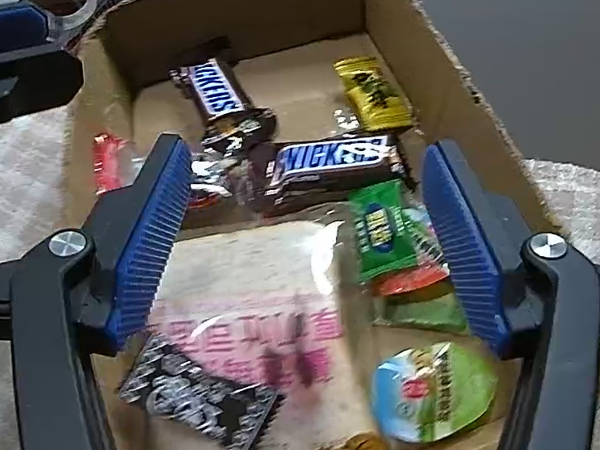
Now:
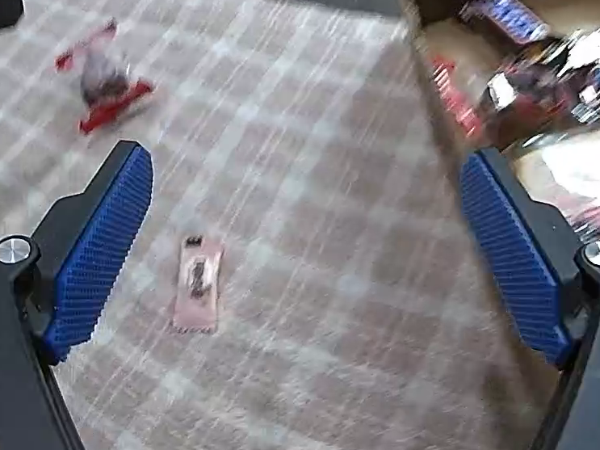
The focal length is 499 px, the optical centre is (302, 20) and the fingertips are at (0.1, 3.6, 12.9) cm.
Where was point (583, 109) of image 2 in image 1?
[257, 200]
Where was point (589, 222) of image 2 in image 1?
[173, 336]
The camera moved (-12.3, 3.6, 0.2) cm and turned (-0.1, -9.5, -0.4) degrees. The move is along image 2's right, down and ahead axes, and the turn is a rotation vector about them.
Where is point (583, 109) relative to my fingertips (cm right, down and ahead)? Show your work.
Match in image 1: (257, 200)
Lens distortion: too large to triangulate
Depth: about 21.2 cm
Right of the camera: about 13.6 cm
Down from the camera: about 4.3 cm
Offset = (right, down, depth) - fingertips = (13.6, 4.3, 21.2) - (0.1, 3.6, 12.9) = (13.5, 0.7, 8.3) cm
Is that point where the fingertips would close? no
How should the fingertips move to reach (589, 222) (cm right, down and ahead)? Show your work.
Match in image 1: (173, 336)
Lens distortion: too large to triangulate
Depth: about 14.4 cm
Right of the camera: about 10.1 cm
Down from the camera: about 7.1 cm
Offset = (right, down, depth) - fingertips = (10.1, 7.1, 14.4) - (0.1, 3.6, 12.9) = (10.0, 3.5, 1.5) cm
Is that point where the fingertips would close? no
